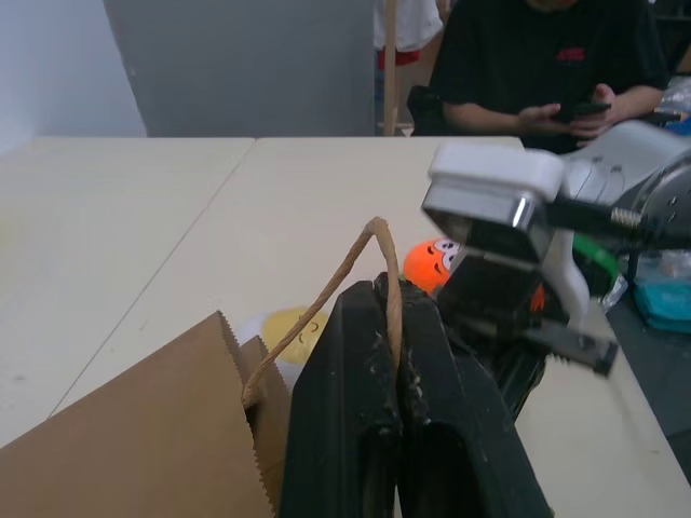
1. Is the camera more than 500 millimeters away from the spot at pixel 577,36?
Yes.
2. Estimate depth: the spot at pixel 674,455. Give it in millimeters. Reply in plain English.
The scene depth at the spot at pixel 674,455 is 247 millimeters.
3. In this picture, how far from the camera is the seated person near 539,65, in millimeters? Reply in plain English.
Along the camera's viewing axis, the seated person near 539,65 is 955 millimeters out.
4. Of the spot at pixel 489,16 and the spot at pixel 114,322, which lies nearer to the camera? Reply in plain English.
Of the spot at pixel 489,16 and the spot at pixel 114,322, the camera is closer to the spot at pixel 114,322.
